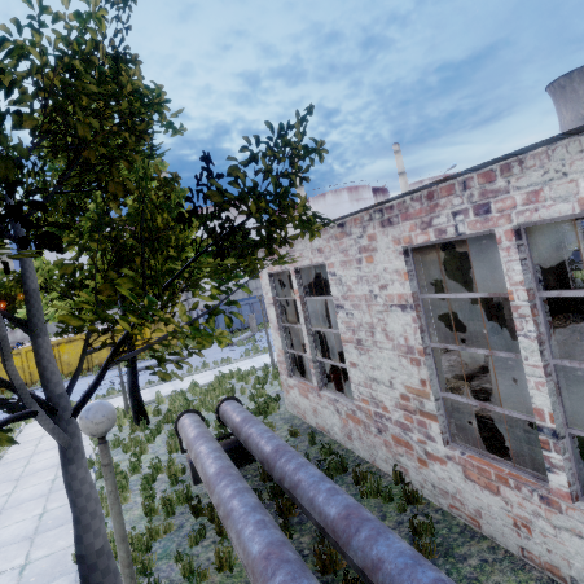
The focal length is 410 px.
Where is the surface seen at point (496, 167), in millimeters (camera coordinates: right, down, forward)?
(2329, -1427, 4620)

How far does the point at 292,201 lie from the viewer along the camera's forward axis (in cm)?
512

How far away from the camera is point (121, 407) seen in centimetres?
1764

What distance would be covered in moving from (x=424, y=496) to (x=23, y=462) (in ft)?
40.2

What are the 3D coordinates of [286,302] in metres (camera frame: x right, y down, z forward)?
(-0.16, 0.27, 12.93)

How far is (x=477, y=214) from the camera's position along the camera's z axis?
5.02 m

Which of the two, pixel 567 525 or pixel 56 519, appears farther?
pixel 56 519

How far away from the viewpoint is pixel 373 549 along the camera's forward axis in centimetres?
460

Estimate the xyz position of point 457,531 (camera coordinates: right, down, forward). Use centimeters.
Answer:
(245, 350, 646)

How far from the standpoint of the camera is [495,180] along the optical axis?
184 inches

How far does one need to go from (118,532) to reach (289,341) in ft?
28.6

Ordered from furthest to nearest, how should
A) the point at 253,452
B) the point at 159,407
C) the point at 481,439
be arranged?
the point at 159,407
the point at 481,439
the point at 253,452

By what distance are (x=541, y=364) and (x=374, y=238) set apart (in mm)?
3183

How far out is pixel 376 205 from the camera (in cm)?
646

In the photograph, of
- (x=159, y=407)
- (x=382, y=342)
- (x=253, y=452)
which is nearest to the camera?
(x=382, y=342)

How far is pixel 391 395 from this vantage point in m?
7.65

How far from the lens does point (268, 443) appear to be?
7732 millimetres

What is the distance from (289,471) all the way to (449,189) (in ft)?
15.7

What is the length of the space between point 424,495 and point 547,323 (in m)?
4.17

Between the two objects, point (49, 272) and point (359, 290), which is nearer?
point (359, 290)

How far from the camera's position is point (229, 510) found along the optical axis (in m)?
5.95

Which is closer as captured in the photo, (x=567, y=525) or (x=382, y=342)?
(x=567, y=525)

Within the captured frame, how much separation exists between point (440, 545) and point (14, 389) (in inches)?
233
